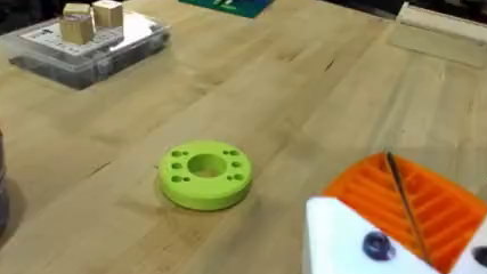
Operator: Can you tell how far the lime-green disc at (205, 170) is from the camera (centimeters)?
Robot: 41.9
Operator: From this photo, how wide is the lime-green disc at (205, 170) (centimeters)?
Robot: 8.6
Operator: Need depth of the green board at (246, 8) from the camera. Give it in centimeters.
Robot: 86.1
